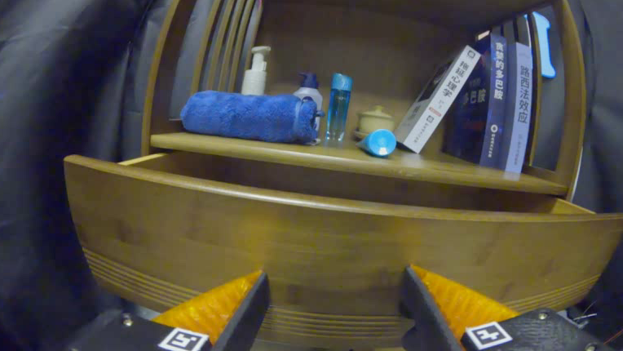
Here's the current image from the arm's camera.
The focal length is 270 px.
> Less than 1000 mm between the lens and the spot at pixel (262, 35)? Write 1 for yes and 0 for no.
1
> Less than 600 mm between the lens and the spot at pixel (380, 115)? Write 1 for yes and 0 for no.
1
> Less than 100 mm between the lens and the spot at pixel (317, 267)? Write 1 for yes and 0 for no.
0
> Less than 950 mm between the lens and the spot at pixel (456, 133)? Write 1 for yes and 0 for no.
1
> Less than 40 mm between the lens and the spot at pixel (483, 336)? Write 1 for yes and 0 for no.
0
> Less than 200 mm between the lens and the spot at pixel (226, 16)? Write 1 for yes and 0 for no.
0
